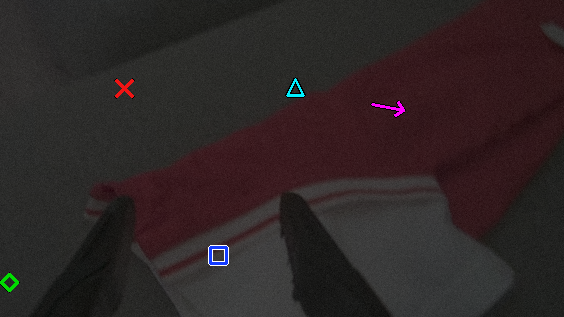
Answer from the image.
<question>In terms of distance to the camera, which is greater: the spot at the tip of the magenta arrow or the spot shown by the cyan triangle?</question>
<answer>the spot shown by the cyan triangle</answer>
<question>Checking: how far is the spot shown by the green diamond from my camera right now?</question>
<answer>18.2cm</answer>
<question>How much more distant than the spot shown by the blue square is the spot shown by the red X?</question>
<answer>11.4cm</answer>
